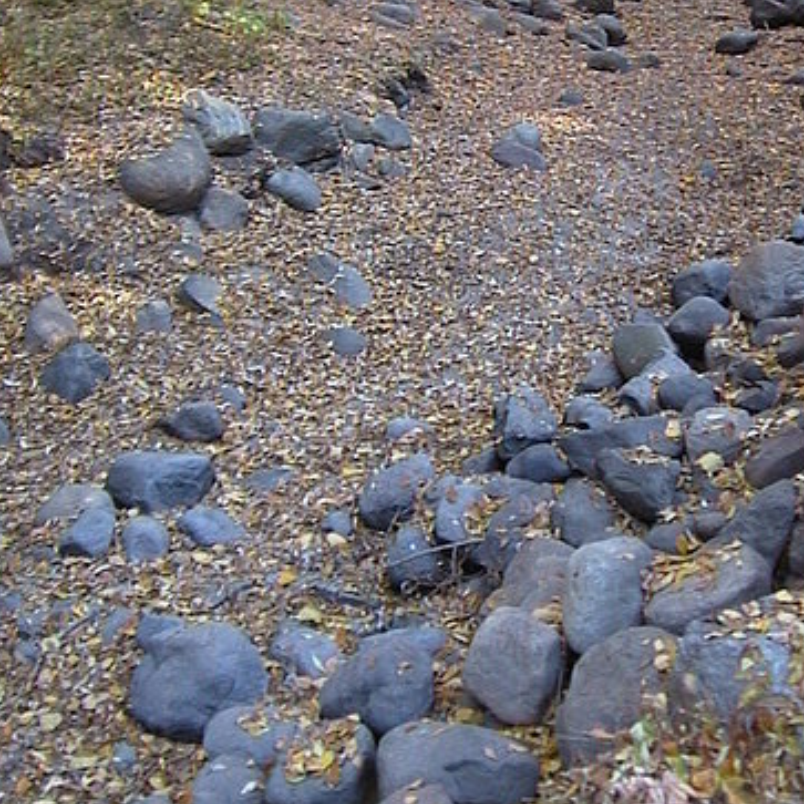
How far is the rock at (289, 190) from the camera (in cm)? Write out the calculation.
Edge pixels: (268, 174), (320, 207)
Actual span: about 25.7 cm
Span in the image = sqrt((320 - 268)^2 + (207 - 174)^2) = 62 px
Focal length: about 1620 px
Depth = focal length * actual span / span in the image = 1620 * 25.7 / 62 = 671.5 cm
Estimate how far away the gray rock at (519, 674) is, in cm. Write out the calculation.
Edge pixels: (512, 606), (512, 727)
Actual span: about 29.8 cm
Span in the image = 727 - 606 = 121 px
Depth = focal length * actual span / span in the image = 1620 * 29.8 / 121 = 399.0 cm
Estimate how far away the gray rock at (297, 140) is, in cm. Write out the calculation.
Edge pixels: (252, 130), (341, 141)
Actual span: about 39.5 cm
Span in the image = sqrt((341 - 252)^2 + (141 - 130)^2) = 90 px
Depth = focal length * actual span / span in the image = 1620 * 39.5 / 90 = 711.0 cm
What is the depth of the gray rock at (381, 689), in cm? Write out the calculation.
Edge pixels: (319, 691), (434, 690)
Actual span: about 29.3 cm
Span in the image = sqrt((434 - 319)^2 + (691 - 690)^2) = 115 px
Depth = focal length * actual span / span in the image = 1620 * 29.3 / 115 = 412.7 cm
